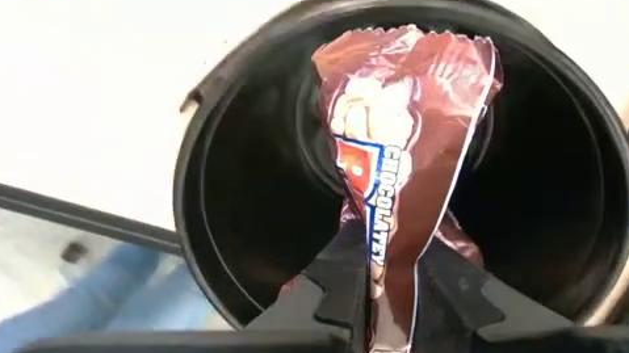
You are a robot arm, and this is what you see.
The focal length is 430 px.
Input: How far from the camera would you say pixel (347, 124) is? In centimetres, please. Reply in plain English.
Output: Pixel (347, 124) sits about 9cm away.
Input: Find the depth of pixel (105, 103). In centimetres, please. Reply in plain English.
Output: Its depth is about 26cm.
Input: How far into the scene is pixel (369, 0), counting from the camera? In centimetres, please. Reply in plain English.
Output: It's 11cm away.
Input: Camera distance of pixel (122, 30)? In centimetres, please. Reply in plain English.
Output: It's roughly 24cm from the lens.
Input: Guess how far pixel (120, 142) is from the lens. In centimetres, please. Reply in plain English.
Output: Pixel (120, 142) sits about 28cm away.
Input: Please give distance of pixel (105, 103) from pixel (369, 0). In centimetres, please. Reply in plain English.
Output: Straight line: 21cm.
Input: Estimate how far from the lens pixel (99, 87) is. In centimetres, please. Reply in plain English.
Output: 26cm.
